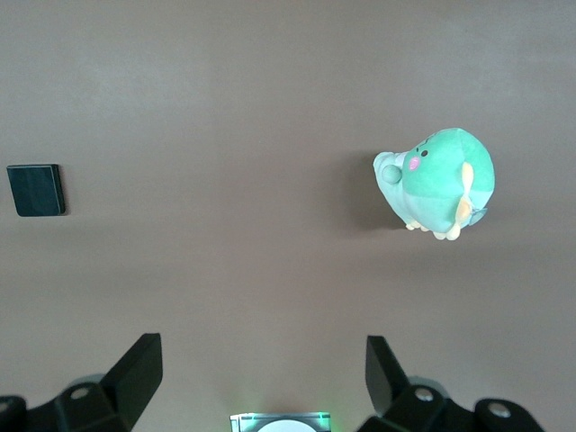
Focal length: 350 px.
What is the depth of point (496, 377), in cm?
66.2
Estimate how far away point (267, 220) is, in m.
0.586
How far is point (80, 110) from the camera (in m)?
0.543
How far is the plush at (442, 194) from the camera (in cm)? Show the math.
Real span ≈ 12.1 cm
Endpoints: (423, 142), (458, 236)
Span in pixels = √((458 − 423)² + (236 − 142)²) = 100 px
Depth = focal length × real span / span in pixels = 350 × 12.1 / 100 = 42.4 cm
